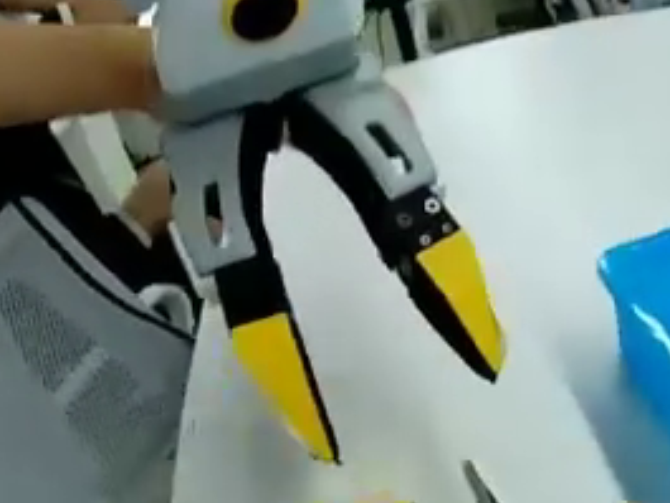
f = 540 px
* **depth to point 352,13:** 179 mm
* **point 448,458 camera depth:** 217 mm
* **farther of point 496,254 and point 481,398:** point 496,254
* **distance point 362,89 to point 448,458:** 158 mm
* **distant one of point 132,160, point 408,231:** point 132,160
